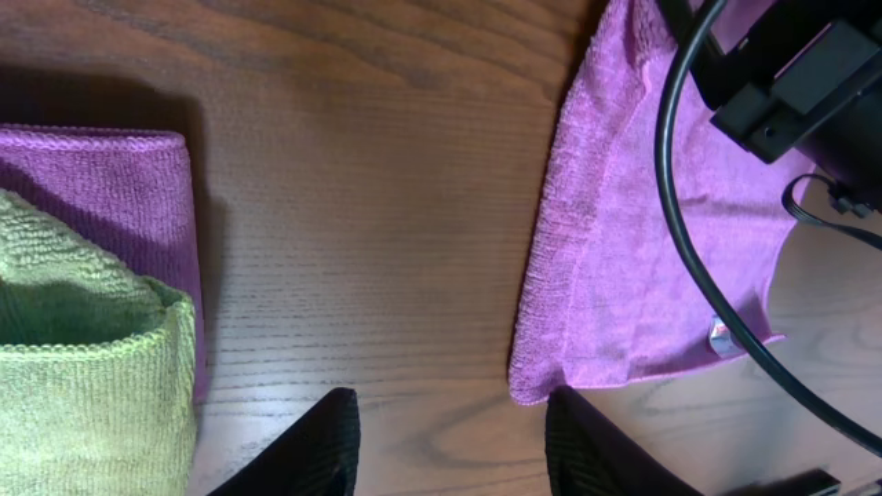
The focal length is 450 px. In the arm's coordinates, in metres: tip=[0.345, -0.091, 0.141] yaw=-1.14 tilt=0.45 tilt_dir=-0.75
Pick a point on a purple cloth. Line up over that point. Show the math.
Purple cloth: at (102, 178)
Spot straight below the gripper: (322, 236)
Gap right in the image ≈ -0.077 m
Gap up in the image ≈ 0.038 m
Image right, in the arm's axes = (cos(yaw), sin(yaw)) = (cos(-1.14), sin(-1.14)) = (0.418, -0.909)
Image up, in the arm's axes = (-sin(yaw), cos(yaw)) = (0.909, 0.418)
Move = gap right × image right + gap up × image up = -0.077 × (0.418, -0.909) + 0.038 × (0.909, 0.418) = (0.002, 0.086) m
Goal = tip + move = (0.345, -0.091) + (0.002, 0.086) = (0.347, -0.005) m
Distance to move = √(0.002² + 0.086²) = 0.086 m
Lined up before moving (within 0.02 m)? 0.086 ≥ 0.02, so no
